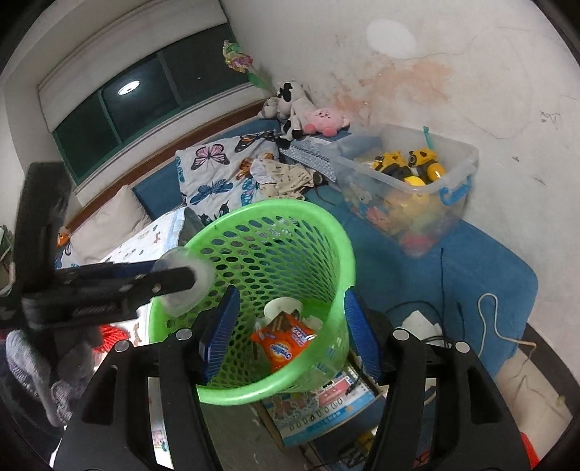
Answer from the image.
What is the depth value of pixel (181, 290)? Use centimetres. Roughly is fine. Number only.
15
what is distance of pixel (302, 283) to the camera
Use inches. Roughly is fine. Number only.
16
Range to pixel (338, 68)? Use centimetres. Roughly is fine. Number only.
77
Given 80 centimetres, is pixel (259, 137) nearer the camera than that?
no
